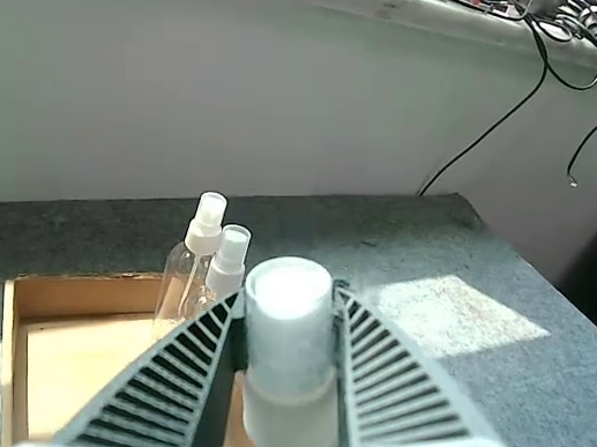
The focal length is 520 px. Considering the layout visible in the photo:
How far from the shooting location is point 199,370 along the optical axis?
10.6 centimetres

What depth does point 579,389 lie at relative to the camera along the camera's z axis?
538mm

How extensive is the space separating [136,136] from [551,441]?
1.527 feet

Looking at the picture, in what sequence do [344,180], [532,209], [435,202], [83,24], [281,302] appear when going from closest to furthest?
[281,302] < [83,24] < [344,180] < [435,202] < [532,209]

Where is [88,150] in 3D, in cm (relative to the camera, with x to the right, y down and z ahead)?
(-19.6, -6.8, 47.9)

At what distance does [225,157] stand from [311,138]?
105 millimetres

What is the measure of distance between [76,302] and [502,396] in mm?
385

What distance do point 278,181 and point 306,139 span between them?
6.2cm

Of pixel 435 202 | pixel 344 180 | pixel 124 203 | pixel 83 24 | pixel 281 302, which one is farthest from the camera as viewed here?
pixel 435 202

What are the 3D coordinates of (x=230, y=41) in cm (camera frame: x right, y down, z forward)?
(-6.2, -16.7, 47.6)

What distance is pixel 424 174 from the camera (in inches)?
29.43

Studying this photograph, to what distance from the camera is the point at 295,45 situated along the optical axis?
0.511 metres

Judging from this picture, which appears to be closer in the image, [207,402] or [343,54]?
[207,402]

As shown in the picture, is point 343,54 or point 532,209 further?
point 532,209

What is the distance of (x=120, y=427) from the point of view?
0.087 metres

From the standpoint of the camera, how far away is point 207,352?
11.0cm

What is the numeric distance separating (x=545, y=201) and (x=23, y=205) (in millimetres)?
850

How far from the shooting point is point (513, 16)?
0.605 metres

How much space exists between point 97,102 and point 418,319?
1.225 ft

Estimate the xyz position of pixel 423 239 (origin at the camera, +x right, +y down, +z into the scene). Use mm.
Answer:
(158, 21, 671)

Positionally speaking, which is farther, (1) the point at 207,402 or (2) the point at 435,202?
(2) the point at 435,202

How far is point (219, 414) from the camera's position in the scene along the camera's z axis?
10.9 centimetres

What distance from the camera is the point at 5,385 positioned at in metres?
0.294
